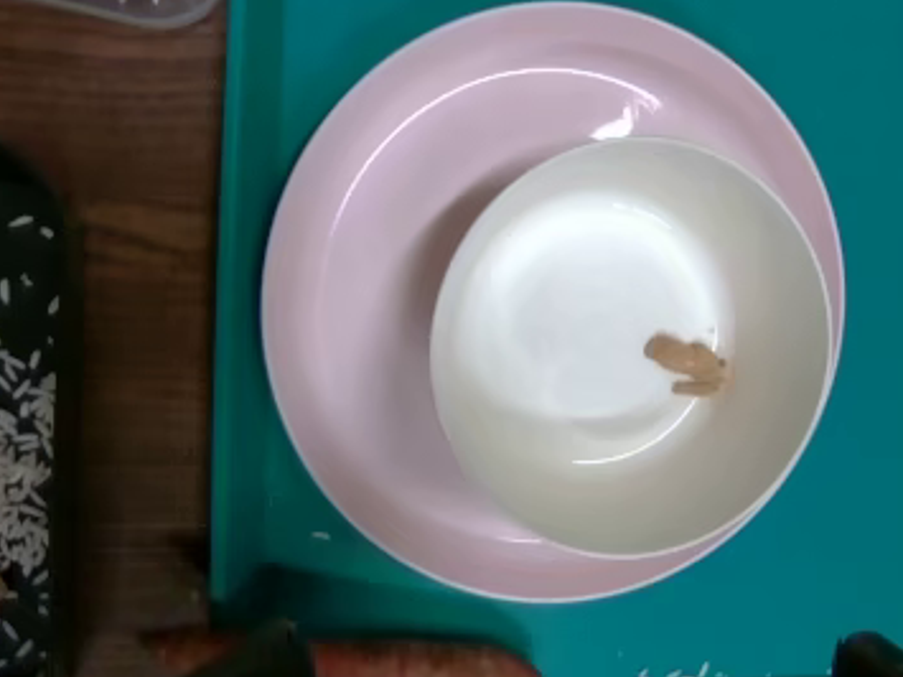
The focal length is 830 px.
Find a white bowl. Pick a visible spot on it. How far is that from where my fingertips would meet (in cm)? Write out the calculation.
Where the fingertips would meet: pixel (566, 664), depth ≈ 9.5 cm
White bowl: pixel (637, 243), depth ≈ 27.2 cm
Forward = object depth − fingertip depth = 27.2 − 9.5 = 17.7 cm
Right of the fingertips ≈ 2.2 cm
Down from the fingertips ≈ -7.6 cm
Total distance = √(forward² + right² + down²) = √(17.7² + 2.2² + (-7.6)²) = 19.4 cm
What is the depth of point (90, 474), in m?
0.25
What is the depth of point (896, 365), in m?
0.31
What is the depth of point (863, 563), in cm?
32.3
